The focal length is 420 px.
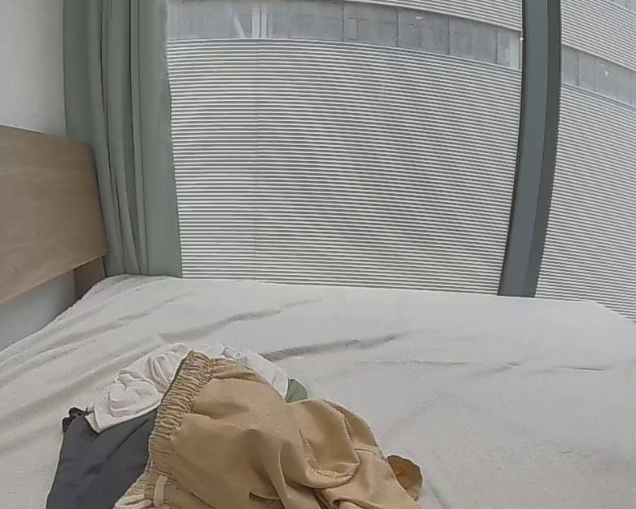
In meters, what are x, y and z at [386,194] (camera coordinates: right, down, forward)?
(0.264, -0.233, 1.630)

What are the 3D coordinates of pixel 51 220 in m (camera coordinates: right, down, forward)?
(-0.706, -0.120, 0.993)

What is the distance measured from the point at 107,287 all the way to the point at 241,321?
1.751ft

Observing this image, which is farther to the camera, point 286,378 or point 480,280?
point 480,280

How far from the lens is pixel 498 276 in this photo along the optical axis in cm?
174.8

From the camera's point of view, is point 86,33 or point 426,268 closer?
point 86,33

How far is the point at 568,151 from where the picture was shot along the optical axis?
62.71 inches

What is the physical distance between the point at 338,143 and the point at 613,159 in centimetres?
116.1

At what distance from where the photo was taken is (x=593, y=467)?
19.47 inches

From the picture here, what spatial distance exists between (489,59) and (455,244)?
75.6cm

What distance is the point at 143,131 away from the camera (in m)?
1.300

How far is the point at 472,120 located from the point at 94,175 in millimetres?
1424

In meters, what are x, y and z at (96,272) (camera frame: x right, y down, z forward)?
(-0.777, 0.040, 1.348)

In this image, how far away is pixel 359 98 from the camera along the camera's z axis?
5.151 ft

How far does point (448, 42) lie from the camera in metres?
1.585

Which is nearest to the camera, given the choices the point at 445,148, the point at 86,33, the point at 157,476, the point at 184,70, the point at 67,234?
the point at 157,476

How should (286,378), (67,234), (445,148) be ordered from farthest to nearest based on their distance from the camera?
(445,148) → (67,234) → (286,378)

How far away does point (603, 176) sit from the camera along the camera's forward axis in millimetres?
1624

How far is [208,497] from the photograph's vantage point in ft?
0.961

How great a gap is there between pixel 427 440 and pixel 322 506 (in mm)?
257

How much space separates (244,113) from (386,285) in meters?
0.850

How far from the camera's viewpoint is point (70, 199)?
112.2 cm

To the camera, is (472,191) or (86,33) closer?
(86,33)
